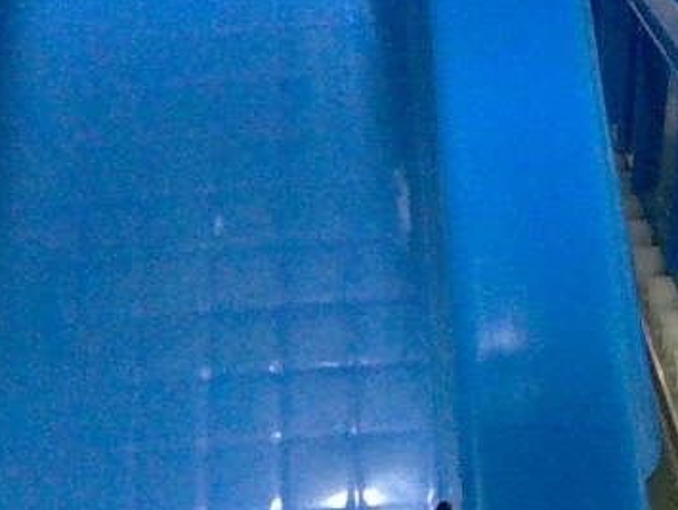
point <157, 170> z-depth = 27.1 centimeters
lens-to-point <323, 392> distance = 23.1 centimeters
point <247, 169> range from camera = 26.8 centimeters
